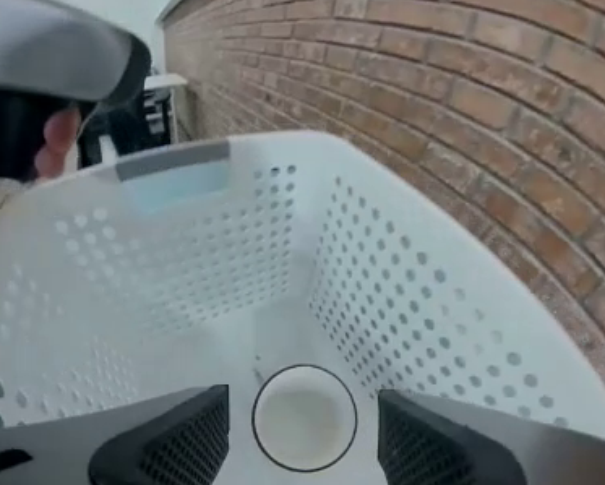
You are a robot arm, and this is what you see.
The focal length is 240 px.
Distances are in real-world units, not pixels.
Input: Find the distance between pixel (245, 112) and pixel (163, 435).
Output: 121.9 cm
Input: Where in the image can you see the basket? Answer unknown if you can't see it.
Output: (153, 258)
